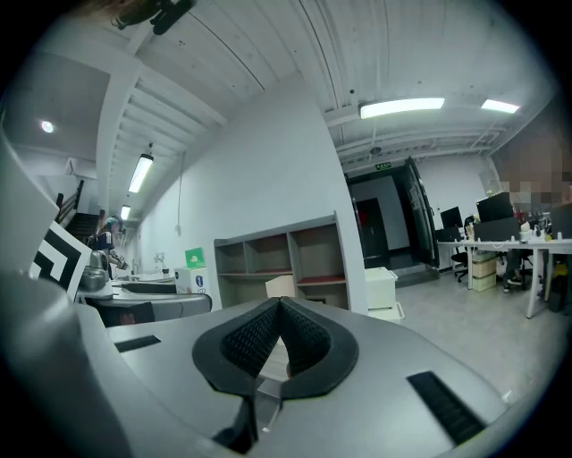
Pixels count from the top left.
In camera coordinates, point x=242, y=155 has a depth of 1.08 m.
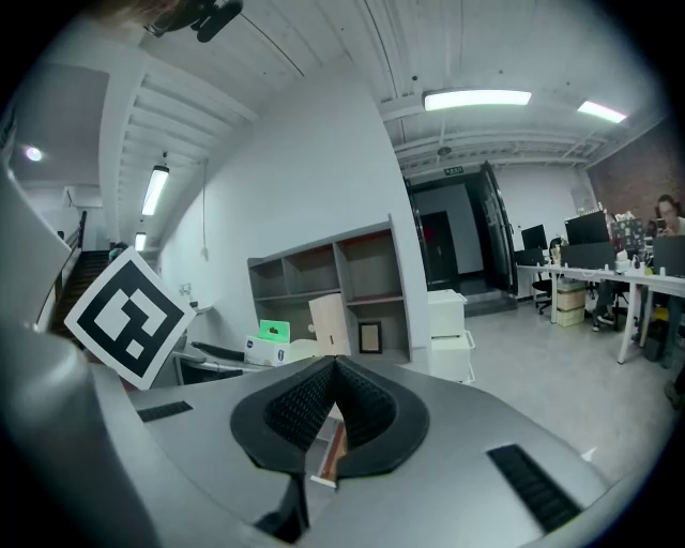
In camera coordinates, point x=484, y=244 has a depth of 2.77 m.
